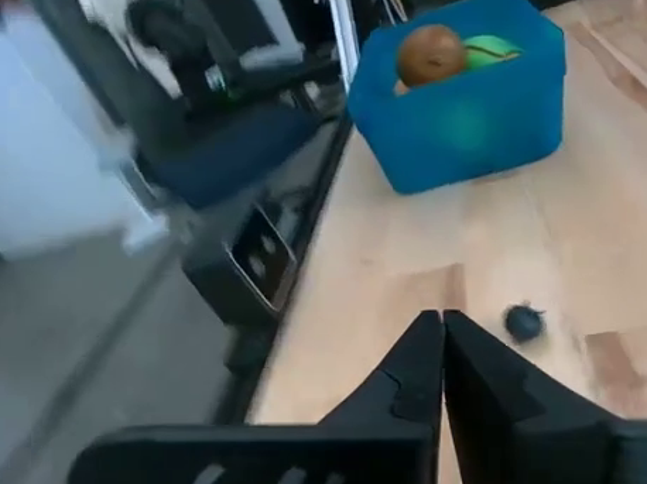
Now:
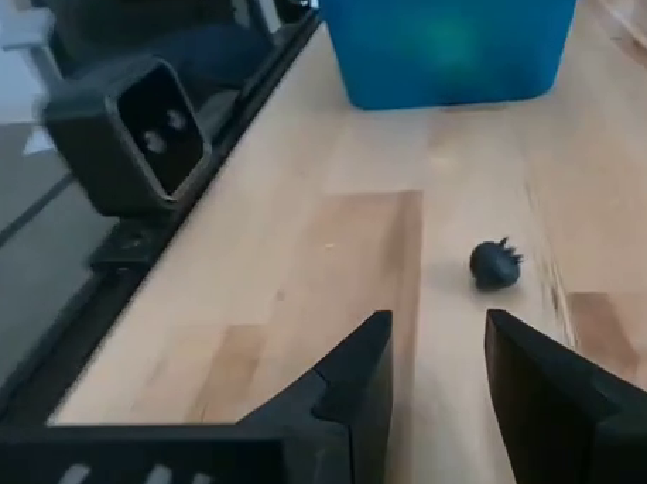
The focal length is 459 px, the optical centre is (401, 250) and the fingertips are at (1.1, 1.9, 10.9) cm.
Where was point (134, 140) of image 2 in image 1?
[244, 270]
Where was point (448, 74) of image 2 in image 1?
[470, 153]
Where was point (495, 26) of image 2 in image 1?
[499, 112]
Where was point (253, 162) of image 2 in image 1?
[325, 260]
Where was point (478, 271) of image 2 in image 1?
[511, 329]
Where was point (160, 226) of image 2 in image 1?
[269, 327]
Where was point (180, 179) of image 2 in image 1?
[275, 287]
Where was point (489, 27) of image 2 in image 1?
[495, 114]
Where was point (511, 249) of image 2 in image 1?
[534, 307]
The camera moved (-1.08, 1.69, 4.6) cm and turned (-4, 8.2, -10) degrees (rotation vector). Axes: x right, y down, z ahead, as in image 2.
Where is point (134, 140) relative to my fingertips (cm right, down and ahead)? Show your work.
In image 1: (244, 270)
Lens distortion: small
Without the rotation = (244, 270) rotated by (4, -8.2, 10) degrees = (168, 203)
Parallax in y = 203 − 140 = 63 px
Pixels from centre = 203 − 250 = -47 px
Depth = (focal length × move down − pixels from centre × move ahead) ÷ parallax = (459 × 1.69 − (-47) × 4.6) ÷ 63 = (775.71 − (-216.2)) ÷ 63 = 991.91 ÷ 63 = 15.7 cm
Right of the camera = (x − centre x) × depth ÷ focal length = (134 − 401) × 15.7 ÷ 459 = -9.1 cm
Down from the camera = (y − centre y) × depth ÷ focal length = (140 − 250) × 15.7 ÷ 459 = -3.8 cm
Offset = (right, down, depth) − fingertips = (-9.1, -3.8, 15.7) − (1.1, 1.9, 10.9) = (-10.2, -5.7, 4.8) cm
If I closed now, would that point be between the fingertips? no
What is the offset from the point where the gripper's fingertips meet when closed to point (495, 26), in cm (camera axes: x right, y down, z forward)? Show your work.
In image 1: (499, 112)
Lens distortion: small
Without the rotation = (499, 112) rotated by (4, -8.2, 10) degrees = (459, 94)
Parallax in y = 94 − 26 = 68 px
Pixels from centre = 94 − 250 = -156 px
Depth = (focal length × move down − pixels from centre × move ahead) ÷ parallax = (459 × 1.69 − (-156) × 4.6) ÷ 68 = (775.71 − (-717.6)) ÷ 68 = 1493.31 ÷ 68 = 22.0 cm
Right of the camera = (x − centre x) × depth ÷ focal length = (495 − 401) × 22.0 ÷ 459 = 4.5 cm
Down from the camera = (y − centre y) × depth ÷ focal length = (26 − 250) × 22.0 ÷ 459 = -10.7 cm
Offset = (right, down, depth) − fingertips = (4.5, -10.7, 22.0) − (1.1, 1.9, 10.9) = (3.4, -12.6, 11.1) cm
If I closed now, would that point be between the fingertips? no
